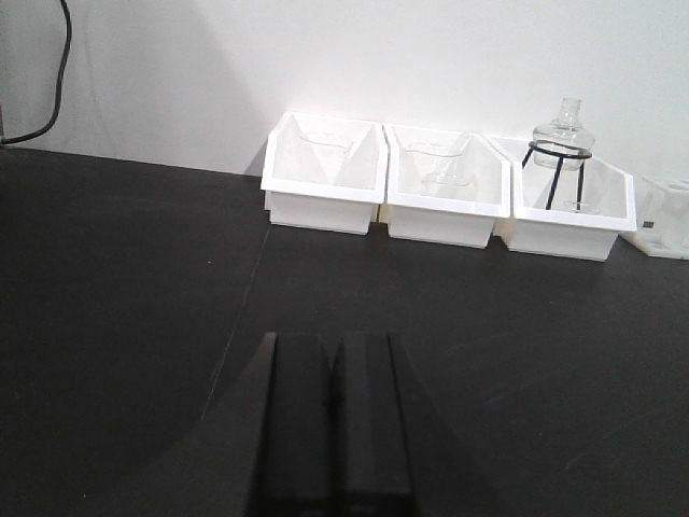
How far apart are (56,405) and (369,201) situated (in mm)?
408

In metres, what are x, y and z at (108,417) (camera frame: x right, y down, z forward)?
(-0.145, 0.117, 0.350)

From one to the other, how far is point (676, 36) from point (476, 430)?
2.331 feet

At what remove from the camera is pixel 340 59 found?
80.8cm

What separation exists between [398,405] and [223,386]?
1.054 feet

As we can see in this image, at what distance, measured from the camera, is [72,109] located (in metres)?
0.848

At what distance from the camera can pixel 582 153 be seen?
691 millimetres

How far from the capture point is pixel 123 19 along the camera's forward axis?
2.602 ft

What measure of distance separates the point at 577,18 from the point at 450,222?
0.370 m

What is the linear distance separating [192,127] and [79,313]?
0.468 metres

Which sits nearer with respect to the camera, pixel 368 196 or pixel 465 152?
pixel 368 196

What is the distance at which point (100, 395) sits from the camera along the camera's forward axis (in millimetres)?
367

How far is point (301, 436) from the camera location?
0.085m

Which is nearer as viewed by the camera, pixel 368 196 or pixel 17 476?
pixel 17 476

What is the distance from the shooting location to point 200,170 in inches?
34.40

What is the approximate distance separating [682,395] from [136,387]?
43.5 cm

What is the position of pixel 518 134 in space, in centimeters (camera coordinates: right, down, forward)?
(29.8, -16.4, 85.0)

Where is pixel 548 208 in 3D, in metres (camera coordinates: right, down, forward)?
(0.284, -0.037, 0.698)

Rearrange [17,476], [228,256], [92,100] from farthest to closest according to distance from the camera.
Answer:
[92,100]
[228,256]
[17,476]

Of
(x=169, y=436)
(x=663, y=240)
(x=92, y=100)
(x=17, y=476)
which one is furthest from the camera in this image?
(x=92, y=100)

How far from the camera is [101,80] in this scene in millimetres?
830

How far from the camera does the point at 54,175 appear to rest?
77.2cm
